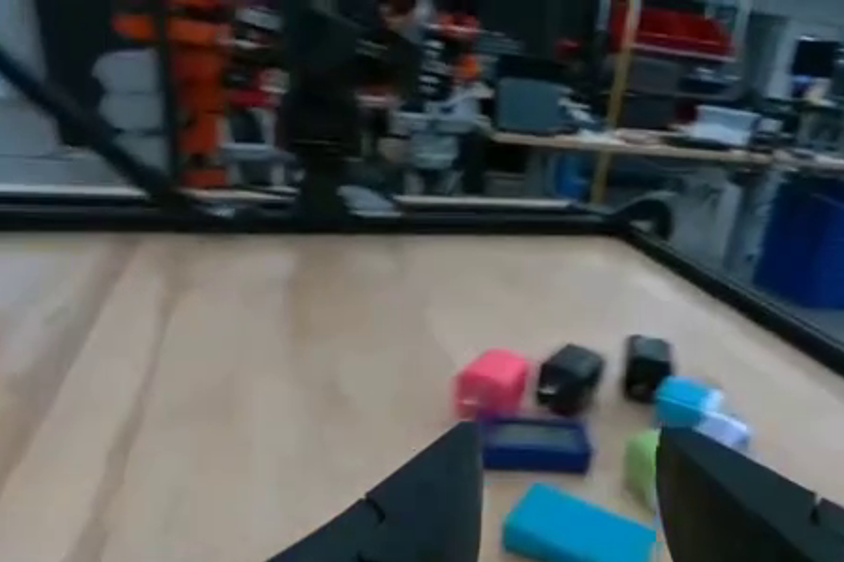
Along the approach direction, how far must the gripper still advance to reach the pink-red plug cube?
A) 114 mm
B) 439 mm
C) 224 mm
C
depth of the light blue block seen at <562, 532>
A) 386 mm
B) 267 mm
B
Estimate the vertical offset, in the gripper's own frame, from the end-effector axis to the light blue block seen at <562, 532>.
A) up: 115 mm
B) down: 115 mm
B
